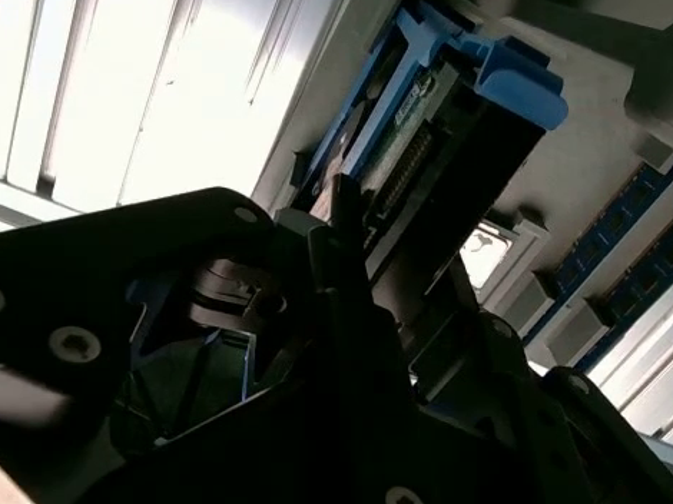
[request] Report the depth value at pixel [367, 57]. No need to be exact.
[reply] 25 centimetres
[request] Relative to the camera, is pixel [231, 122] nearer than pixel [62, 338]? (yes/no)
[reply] no
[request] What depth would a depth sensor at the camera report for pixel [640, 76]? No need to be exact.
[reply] 13 centimetres
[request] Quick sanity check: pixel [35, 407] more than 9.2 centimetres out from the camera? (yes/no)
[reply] no
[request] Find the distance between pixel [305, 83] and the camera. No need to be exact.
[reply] 26 centimetres
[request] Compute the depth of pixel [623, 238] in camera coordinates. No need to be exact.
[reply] 26 centimetres
